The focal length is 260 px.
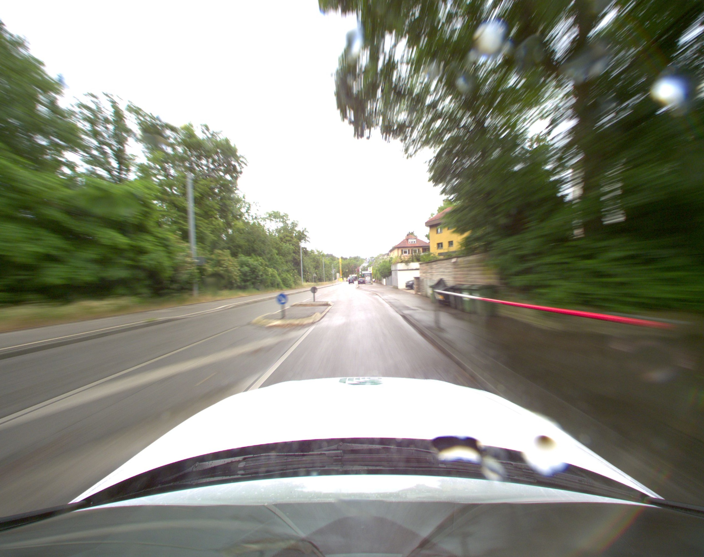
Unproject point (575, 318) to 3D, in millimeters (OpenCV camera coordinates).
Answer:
(5005, 941, 6041)

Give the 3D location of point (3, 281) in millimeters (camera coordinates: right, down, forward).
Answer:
(-13346, 156, 9948)

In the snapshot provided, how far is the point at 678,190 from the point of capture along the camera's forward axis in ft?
14.2

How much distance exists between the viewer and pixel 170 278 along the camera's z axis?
51.7 ft

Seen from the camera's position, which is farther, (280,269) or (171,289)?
(280,269)

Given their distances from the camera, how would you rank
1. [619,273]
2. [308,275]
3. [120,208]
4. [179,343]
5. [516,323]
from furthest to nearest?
1. [308,275]
2. [120,208]
3. [516,323]
4. [179,343]
5. [619,273]

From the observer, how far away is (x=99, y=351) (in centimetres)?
565

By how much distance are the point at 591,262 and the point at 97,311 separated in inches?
645

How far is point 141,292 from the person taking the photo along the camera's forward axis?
43.9 ft

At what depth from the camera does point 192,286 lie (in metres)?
17.9

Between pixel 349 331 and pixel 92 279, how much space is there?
37.5 feet

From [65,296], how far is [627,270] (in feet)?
60.4

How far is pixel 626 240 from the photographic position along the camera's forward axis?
18.0ft

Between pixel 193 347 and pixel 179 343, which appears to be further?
pixel 179 343

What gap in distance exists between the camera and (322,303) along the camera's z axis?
590 inches

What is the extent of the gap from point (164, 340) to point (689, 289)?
11.2 metres

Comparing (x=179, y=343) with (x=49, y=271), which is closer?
(x=179, y=343)

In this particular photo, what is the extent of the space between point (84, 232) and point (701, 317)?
64.2 ft

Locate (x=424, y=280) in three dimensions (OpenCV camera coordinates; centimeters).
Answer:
(475, 22, 1852)

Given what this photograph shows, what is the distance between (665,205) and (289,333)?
8.47m

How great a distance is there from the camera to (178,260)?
15.6 meters

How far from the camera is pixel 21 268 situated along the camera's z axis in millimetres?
9510

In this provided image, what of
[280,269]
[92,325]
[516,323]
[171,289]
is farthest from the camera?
[280,269]
